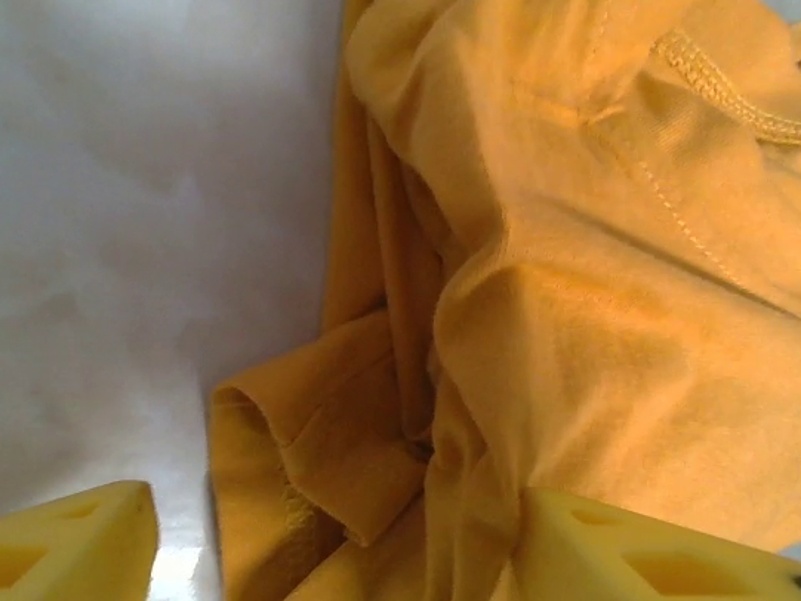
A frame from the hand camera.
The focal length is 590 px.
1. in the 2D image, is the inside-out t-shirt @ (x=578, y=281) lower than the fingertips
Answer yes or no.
No.
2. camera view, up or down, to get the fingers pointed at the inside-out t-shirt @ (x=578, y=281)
Up, in its own frame.
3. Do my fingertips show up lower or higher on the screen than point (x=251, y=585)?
In the photo, the fingertips appear higher than point (x=251, y=585).
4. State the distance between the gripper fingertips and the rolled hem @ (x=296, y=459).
approx 0.7 inches
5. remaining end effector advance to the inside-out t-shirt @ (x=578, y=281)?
About 0.8 inches.
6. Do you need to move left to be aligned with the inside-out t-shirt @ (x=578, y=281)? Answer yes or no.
No
